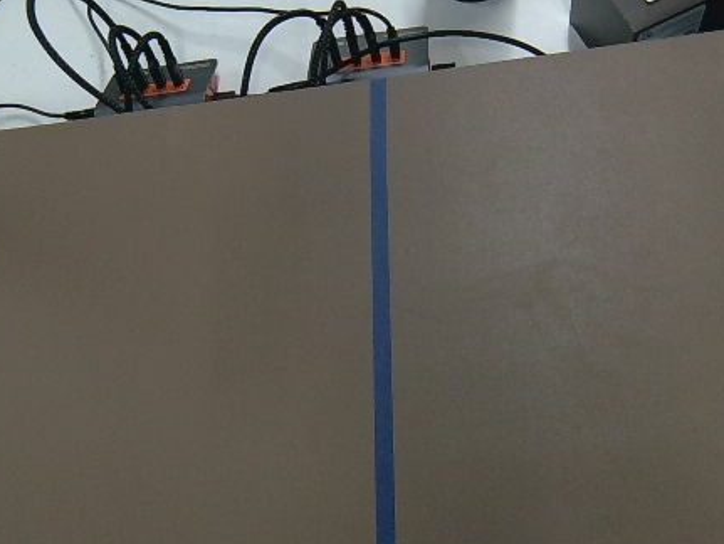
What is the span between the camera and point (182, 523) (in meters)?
0.41

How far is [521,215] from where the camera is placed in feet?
1.45

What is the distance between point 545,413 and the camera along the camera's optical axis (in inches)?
15.62

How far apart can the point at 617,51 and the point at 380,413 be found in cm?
25.9

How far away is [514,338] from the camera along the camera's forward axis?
415 millimetres

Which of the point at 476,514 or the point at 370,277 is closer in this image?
the point at 476,514

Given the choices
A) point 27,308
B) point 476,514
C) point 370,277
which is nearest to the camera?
point 476,514

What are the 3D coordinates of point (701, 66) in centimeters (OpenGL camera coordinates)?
(19.7, 11.9, -45.9)

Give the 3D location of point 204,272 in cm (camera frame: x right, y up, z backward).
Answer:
(-9.5, -0.1, -46.5)

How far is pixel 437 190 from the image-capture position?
0.46 m

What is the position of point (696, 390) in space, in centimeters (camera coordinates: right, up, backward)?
(16.8, -6.0, -38.8)

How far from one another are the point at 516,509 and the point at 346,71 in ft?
1.15

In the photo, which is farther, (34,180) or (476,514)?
(34,180)

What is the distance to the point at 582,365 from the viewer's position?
0.40 meters

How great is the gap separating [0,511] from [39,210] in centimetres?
19.1

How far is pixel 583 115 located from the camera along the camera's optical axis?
0.46 meters

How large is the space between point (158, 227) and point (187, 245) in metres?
0.03

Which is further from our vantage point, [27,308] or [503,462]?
[27,308]

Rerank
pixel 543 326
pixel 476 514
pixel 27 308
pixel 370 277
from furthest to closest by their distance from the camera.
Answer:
pixel 27 308 → pixel 370 277 → pixel 543 326 → pixel 476 514

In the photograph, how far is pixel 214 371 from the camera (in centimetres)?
43.9

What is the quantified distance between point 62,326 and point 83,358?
26mm

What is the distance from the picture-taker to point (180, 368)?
0.44m

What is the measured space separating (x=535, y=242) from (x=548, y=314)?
0.142 feet
